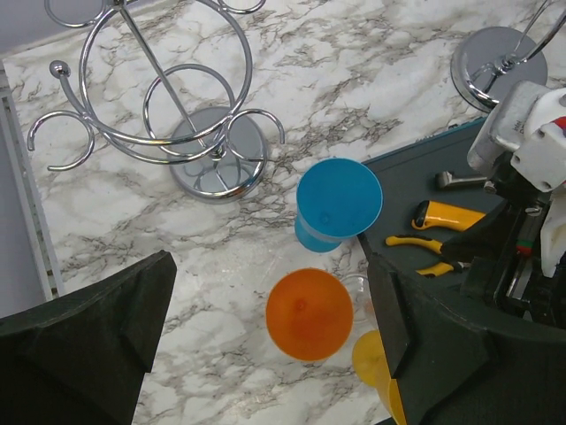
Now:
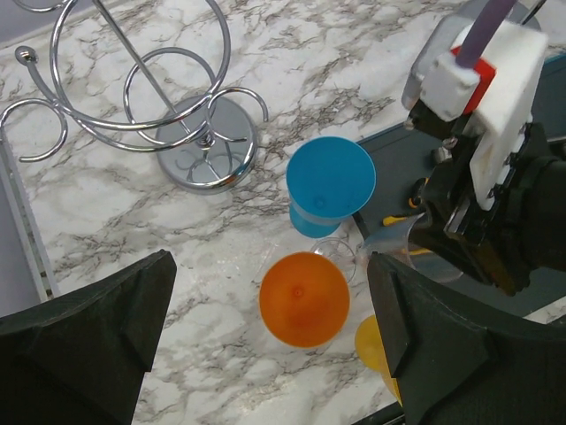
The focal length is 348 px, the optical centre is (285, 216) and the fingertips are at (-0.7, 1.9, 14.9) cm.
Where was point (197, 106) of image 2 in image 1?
[218, 126]
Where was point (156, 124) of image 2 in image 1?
[178, 141]
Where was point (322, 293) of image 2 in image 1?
[325, 308]
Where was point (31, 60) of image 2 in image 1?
[64, 74]
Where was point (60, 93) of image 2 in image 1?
[87, 105]
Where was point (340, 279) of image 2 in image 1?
[345, 295]
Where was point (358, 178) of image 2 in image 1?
[365, 199]
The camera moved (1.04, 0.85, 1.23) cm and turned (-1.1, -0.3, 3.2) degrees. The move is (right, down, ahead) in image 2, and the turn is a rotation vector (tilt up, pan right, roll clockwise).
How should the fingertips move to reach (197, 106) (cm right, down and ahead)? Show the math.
Same point in image 1: (218, 126)
Lens distortion: small
Without the rotation = (218, 126) rotated by (1.1, 0.3, -3.2) degrees = (214, 123)
Shift in x = 214 - 197 = 17 px
Pixels from centre = 214 - 285 = -71 px
Depth = (focal length × move right - pixels from centre × move ahead) / shift = (348 × 1.04 - (-71) × 1.23) / 17 = (361.92 - (-87.33)) / 17 = 449.25 / 17 = 26.4 cm
Right of the camera = (x - centre x) × depth / focal length = (197 - 285) × 26.4 / 348 = -6.7 cm
Down from the camera = (y - centre y) × depth / focal length = (106 - 216) × 26.4 / 348 = -8.3 cm
Offset = (right, down, depth) - fingertips = (-6.7, -8.3, 26.4) - (-0.7, 1.9, 14.9) = (-6.0, -10.2, 11.5) cm
If I closed now, would that point be between the fingertips? no
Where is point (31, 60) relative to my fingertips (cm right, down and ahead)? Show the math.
Same point in image 1: (64, 74)
Lens distortion: small
Without the rotation = (64, 74) rotated by (1.1, 0.3, -3.2) degrees = (57, 79)
Shift in x = 57 - 31 = 26 px
Pixels from centre = 57 - 285 = -228 px
Depth = (focal length × move right - pixels from centre × move ahead) / shift = (348 × 1.04 - (-228) × 1.23) / 26 = (361.92 - (-280.44)) / 26 = 642.36 / 26 = 24.7 cm
Right of the camera ≈ -18.3 cm
Down from the camera ≈ -11.2 cm
Offset = (right, down, depth) - fingertips = (-18.3, -11.2, 24.7) - (-0.7, 1.9, 14.9) = (-17.6, -13.1, 9.8) cm
If I closed now, would that point be between the fingertips? no
